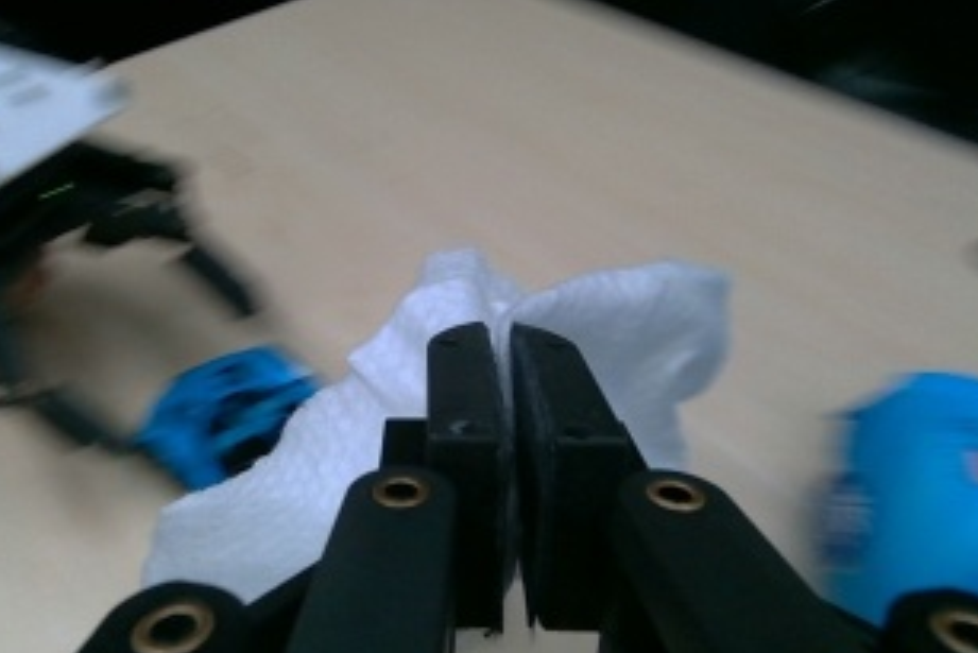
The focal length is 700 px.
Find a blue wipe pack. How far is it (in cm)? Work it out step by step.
Location: (221, 409)
Endpoints: (173, 470), (278, 350)
Apparent size = √((278 − 173)² + (470 − 350)²) = 159 px
Physical size ≈ 6.3 cm
Depth = focal length × physical size / apparent size = 700 × 6.3 / 159 = 27.7 cm
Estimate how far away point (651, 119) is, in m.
0.468
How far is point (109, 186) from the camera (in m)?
0.284
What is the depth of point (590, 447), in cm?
7.1
